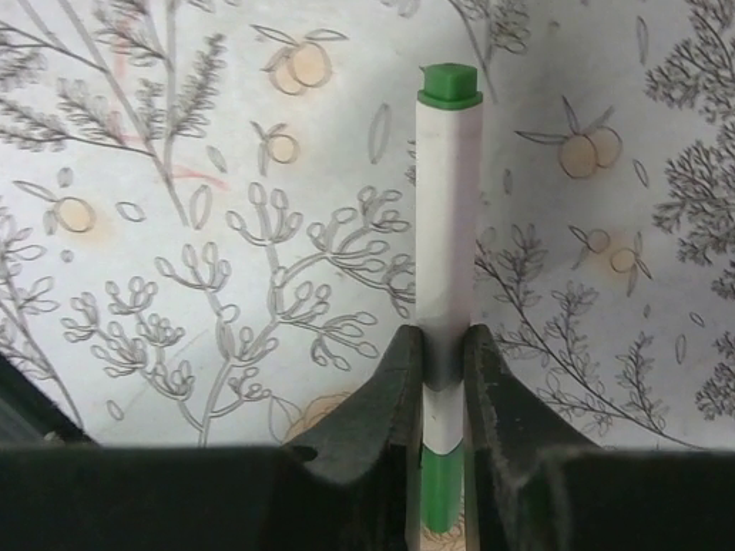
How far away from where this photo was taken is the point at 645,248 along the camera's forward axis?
149 mm

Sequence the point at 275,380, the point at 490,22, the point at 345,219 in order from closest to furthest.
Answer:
the point at 490,22
the point at 345,219
the point at 275,380

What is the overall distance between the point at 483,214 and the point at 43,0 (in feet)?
0.351

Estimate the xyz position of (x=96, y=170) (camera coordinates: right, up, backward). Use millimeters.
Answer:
(-64, 25, -154)

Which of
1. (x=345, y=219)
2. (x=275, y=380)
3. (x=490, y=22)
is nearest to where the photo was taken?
(x=490, y=22)

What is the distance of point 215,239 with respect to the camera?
0.159 meters

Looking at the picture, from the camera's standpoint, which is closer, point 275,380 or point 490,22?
point 490,22

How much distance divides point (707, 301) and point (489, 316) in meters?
0.058

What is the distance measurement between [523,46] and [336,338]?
0.087m

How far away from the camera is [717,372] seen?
162 mm

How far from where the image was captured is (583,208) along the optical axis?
146 mm

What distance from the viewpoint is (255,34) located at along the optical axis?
0.450ft

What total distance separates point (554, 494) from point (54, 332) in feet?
0.560

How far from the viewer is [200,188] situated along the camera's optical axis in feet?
0.504

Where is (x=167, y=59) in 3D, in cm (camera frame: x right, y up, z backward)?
(-4.4, 4.8, -14.2)

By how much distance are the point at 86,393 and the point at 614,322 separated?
14.7 cm

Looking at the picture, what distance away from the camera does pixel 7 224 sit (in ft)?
0.534

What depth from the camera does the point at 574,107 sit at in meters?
0.136

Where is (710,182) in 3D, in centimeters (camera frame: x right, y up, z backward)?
(8.3, 2.3, -14.0)

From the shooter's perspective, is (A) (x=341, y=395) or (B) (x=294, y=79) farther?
(A) (x=341, y=395)

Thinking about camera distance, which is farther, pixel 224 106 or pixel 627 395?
pixel 627 395

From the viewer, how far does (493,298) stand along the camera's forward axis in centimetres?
15.9

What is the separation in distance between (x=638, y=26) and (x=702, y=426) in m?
0.115
